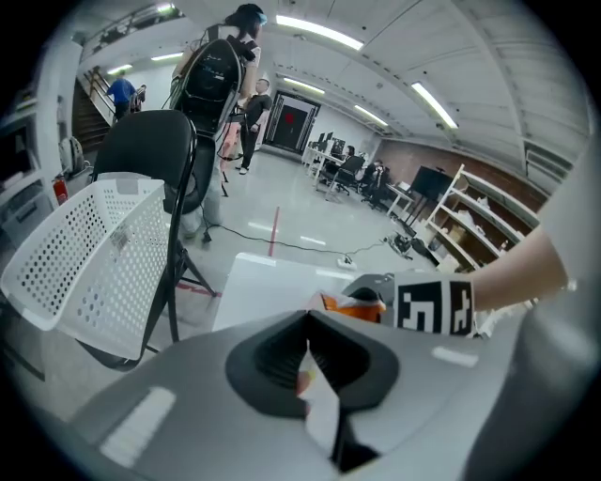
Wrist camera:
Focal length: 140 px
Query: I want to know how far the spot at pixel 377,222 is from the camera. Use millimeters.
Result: Close to 2748 mm.
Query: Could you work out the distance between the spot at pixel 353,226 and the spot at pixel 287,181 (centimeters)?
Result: Just about 156.3 cm.
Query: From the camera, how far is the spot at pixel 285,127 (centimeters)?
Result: The spot at pixel 285,127 sits about 460.2 cm away.
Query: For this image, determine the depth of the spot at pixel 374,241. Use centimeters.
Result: Around 189.1 cm.
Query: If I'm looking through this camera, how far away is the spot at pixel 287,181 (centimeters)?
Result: The depth is 267.3 cm.
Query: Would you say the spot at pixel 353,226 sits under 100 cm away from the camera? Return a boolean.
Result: false
